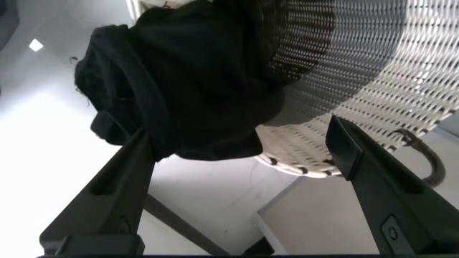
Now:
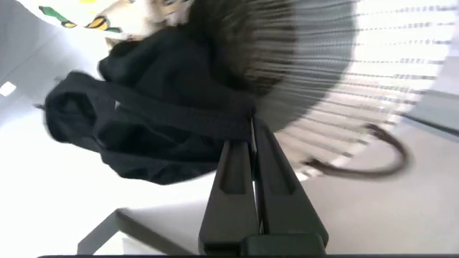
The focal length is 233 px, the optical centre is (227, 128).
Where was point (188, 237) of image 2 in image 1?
[193, 213]
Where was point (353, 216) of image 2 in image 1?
[359, 217]
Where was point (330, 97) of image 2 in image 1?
[360, 94]
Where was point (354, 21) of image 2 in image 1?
[403, 14]
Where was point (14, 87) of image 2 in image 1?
[41, 45]
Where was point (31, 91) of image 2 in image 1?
[59, 51]
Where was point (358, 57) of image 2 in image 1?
[399, 55]
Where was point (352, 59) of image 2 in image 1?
[392, 56]
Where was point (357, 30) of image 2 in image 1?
[404, 24]
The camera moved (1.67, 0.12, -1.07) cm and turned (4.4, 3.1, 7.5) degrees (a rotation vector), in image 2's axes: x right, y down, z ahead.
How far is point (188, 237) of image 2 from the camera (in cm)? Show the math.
Same point in image 1: (193, 213)
Lens distortion: small
Corrected for the turn = (193, 213) rotated by (-4.4, -3.1, -7.5) degrees = (192, 239)
Disparity in x = 192 - 188 = 4 px, too small to triangulate
Estimated depth: about 87.6 cm
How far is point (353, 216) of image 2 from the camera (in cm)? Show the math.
Same point in image 1: (359, 217)
Lens distortion: small
Corrected for the turn = (359, 217) rotated by (-4.4, -3.1, -7.5) degrees = (358, 218)
Disparity in x = 358 - 353 = 5 px, too small to triangulate
Estimated depth: about 88.6 cm
